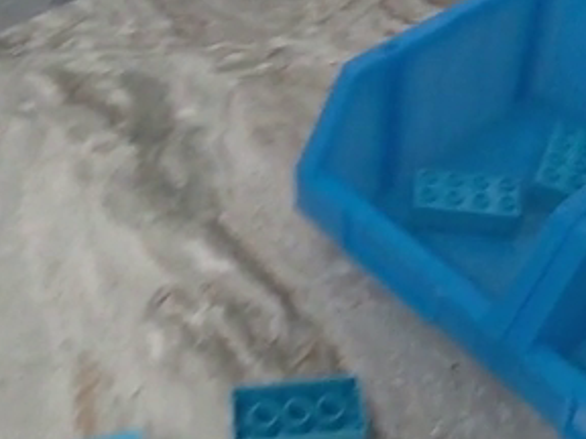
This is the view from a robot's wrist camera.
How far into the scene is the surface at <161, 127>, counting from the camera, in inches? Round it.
22 in
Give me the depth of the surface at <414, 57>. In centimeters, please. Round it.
44 cm
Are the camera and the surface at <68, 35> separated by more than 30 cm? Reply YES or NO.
YES
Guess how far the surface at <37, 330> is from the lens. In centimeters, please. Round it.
45 cm
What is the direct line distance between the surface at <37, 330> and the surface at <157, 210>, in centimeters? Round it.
11 cm
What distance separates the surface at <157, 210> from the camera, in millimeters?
507 mm
